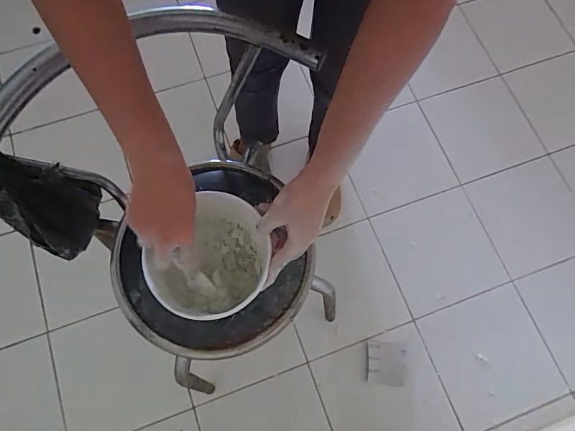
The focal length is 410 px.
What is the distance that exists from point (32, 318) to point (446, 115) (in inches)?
60.45

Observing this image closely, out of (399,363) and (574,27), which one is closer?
(399,363)

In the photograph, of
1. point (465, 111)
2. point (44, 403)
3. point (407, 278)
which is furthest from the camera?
point (465, 111)

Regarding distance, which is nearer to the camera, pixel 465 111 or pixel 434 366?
pixel 434 366

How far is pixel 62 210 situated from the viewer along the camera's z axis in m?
0.609

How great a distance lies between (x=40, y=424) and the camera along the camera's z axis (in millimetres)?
1251

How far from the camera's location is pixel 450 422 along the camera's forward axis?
3.440 ft

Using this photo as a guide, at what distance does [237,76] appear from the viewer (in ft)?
2.043

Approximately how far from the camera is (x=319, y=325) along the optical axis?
1.106 metres

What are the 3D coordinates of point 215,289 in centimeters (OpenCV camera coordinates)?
(-10.1, 10.5, 57.8)

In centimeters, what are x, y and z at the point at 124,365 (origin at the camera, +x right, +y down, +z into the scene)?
(-43.2, 39.9, 108.4)

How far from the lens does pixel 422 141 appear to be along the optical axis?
1.314m

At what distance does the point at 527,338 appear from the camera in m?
1.140

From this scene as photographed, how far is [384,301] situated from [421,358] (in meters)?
0.174

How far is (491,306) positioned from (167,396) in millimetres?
920

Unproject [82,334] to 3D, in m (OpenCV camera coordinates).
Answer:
(-0.554, 0.321, 1.104)

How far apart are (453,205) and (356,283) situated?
1.308ft

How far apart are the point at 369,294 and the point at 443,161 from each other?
1.646ft

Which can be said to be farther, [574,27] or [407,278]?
[574,27]

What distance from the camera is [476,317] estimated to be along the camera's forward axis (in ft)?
3.771

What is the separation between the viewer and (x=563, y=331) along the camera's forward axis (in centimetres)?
119.1

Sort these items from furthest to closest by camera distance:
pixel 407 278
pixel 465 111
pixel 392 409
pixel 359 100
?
pixel 465 111
pixel 407 278
pixel 392 409
pixel 359 100

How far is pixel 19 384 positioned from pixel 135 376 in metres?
0.478
